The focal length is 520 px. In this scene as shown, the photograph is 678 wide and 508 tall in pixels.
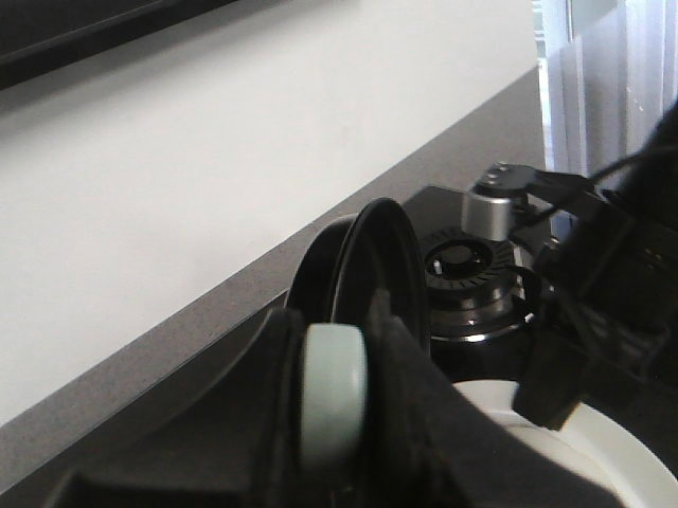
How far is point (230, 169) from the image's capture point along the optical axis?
64.2cm

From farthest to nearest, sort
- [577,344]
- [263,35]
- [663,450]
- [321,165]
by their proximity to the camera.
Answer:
[321,165], [263,35], [663,450], [577,344]

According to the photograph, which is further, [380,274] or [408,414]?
[380,274]

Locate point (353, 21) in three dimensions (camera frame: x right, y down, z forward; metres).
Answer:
(0.018, -0.286, 0.714)

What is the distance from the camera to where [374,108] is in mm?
778

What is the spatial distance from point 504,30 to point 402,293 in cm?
81.0

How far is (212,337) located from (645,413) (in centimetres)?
42.2

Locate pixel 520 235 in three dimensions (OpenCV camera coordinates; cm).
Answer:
(10.0, 0.3, 28.8)

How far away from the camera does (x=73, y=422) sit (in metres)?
0.53

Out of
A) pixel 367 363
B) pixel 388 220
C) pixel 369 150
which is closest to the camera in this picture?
pixel 367 363

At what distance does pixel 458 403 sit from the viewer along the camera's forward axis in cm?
8.1

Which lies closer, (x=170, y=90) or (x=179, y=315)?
(x=170, y=90)

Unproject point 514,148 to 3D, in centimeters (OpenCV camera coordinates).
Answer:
(26.1, -12.2, 77.9)

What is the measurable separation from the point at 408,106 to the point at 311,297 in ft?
2.27

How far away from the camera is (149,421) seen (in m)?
0.50

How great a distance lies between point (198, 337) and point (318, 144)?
0.30 metres

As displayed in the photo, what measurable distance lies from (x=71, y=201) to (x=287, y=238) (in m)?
0.28

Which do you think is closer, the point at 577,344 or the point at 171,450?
the point at 171,450

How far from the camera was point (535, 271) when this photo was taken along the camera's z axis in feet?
0.97

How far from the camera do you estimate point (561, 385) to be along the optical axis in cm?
30.6

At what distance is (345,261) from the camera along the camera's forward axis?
18.7cm

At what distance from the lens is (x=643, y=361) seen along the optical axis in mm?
238

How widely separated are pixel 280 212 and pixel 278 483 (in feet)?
2.14
